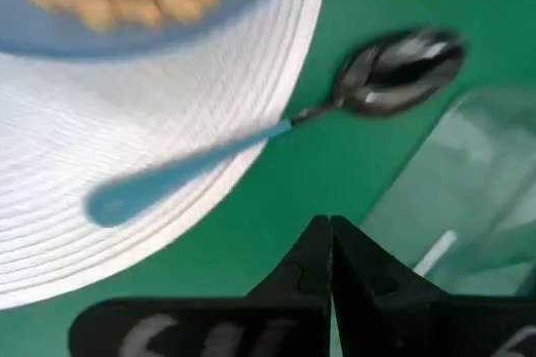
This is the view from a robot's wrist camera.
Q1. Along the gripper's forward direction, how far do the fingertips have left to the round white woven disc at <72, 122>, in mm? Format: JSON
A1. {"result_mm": 57}

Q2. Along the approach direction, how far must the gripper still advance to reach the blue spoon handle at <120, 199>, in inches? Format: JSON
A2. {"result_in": 2.3}

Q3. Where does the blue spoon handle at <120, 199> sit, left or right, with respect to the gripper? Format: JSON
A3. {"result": "left"}

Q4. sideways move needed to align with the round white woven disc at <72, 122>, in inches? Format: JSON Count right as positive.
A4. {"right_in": -4.5}

